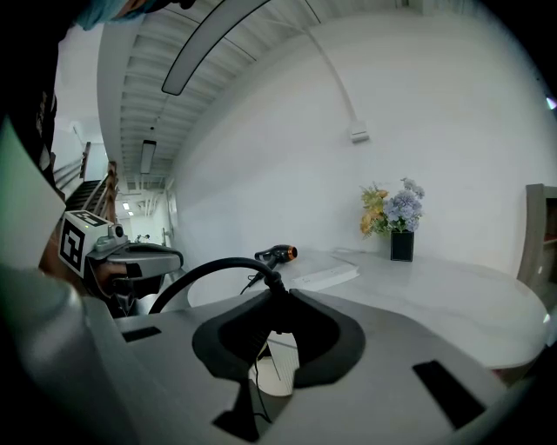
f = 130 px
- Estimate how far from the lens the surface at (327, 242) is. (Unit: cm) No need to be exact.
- ~71 centimetres
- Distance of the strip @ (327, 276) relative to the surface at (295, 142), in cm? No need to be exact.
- ~76 centimetres
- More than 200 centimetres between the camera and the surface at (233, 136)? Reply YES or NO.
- NO
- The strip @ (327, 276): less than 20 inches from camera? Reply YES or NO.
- YES
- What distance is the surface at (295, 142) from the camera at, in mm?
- ~741 millimetres
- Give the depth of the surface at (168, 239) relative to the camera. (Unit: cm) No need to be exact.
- ~311 centimetres
